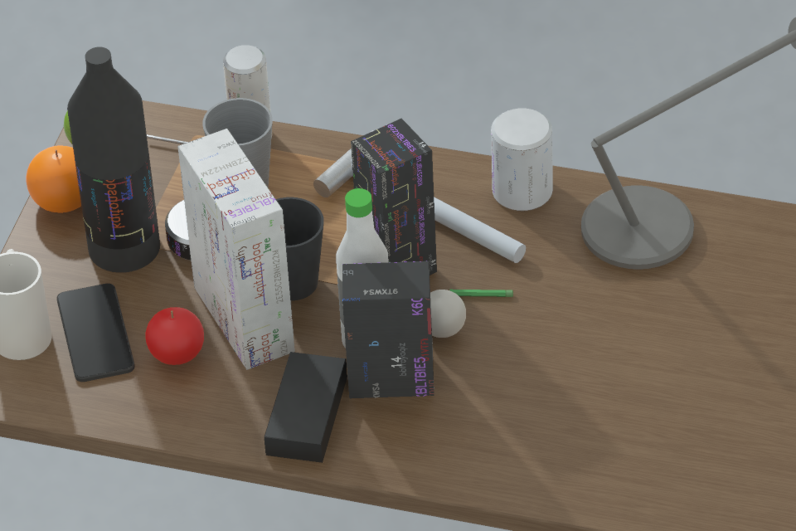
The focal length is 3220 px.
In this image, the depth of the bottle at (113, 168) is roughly 3.76 meters.
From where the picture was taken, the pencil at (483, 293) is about 3.83 meters away.
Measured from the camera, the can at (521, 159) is 3.87 meters away.
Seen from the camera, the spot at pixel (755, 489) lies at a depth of 3.61 meters.
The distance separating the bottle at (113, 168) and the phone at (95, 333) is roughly 0.20 meters.
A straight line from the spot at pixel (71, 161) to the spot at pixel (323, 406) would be 0.49 meters long.
